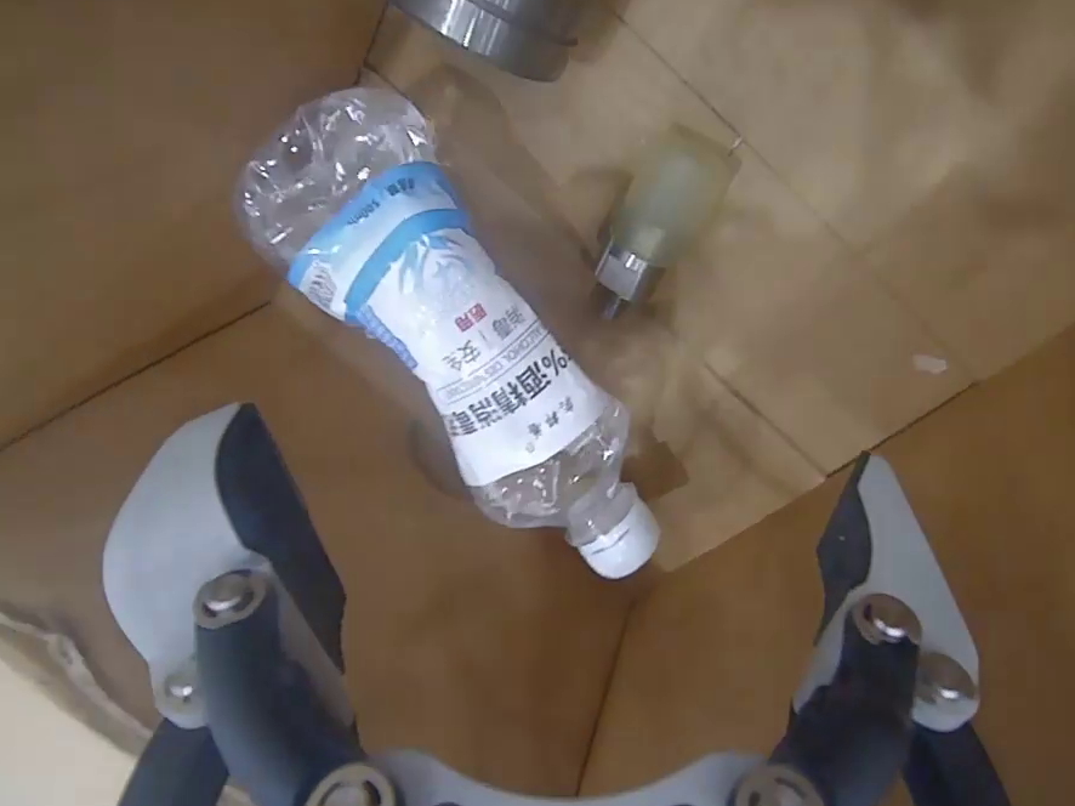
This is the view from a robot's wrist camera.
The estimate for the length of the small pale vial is 6cm.
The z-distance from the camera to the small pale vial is 18cm.
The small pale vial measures 3cm across.
